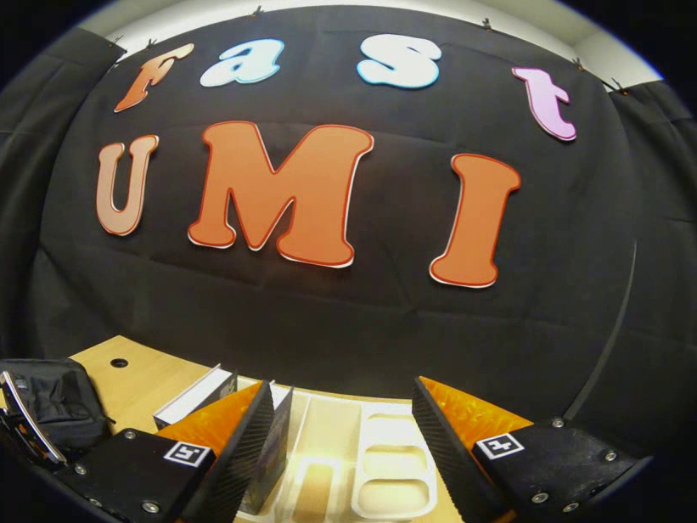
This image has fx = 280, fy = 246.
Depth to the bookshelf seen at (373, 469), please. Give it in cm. I'd say 22.4 cm.
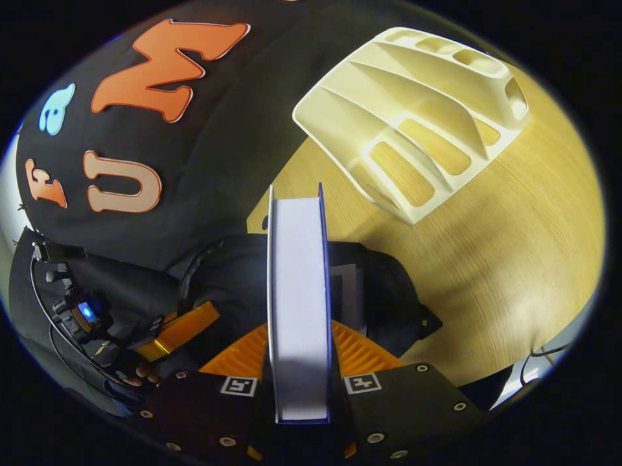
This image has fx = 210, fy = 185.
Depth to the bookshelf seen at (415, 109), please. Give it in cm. I'd say 30.3 cm.
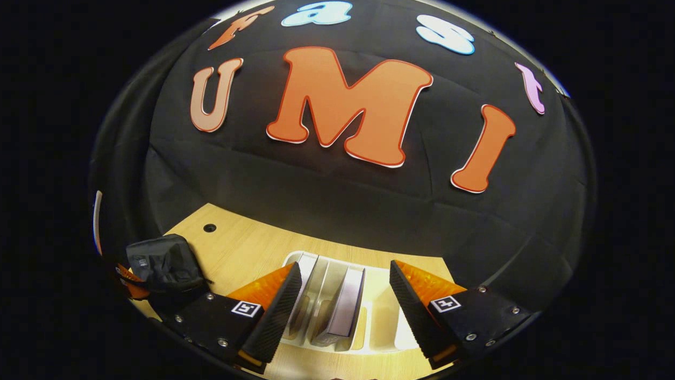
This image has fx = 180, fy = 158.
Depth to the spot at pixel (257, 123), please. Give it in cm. I'd say 40.6 cm.
